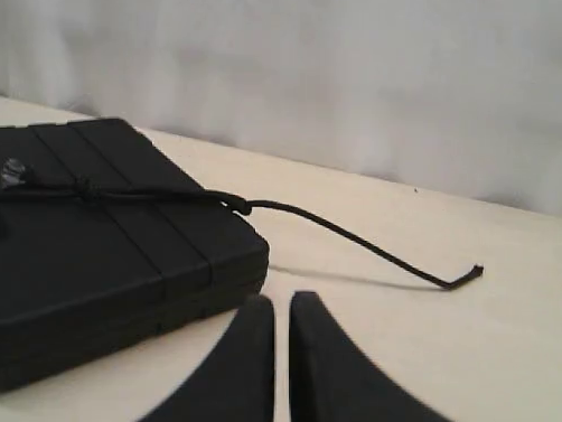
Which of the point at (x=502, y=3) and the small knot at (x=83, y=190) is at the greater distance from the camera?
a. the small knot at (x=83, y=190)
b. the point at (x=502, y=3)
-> b. the point at (x=502, y=3)
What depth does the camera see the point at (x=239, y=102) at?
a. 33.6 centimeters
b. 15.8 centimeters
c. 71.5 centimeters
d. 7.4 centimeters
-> c. 71.5 centimeters
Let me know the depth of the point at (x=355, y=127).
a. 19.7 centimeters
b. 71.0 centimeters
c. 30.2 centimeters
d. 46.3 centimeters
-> b. 71.0 centimeters
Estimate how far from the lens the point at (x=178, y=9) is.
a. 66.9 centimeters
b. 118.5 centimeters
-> a. 66.9 centimeters
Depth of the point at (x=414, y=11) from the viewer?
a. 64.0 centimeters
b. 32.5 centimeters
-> a. 64.0 centimeters
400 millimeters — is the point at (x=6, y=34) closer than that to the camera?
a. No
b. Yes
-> a. No
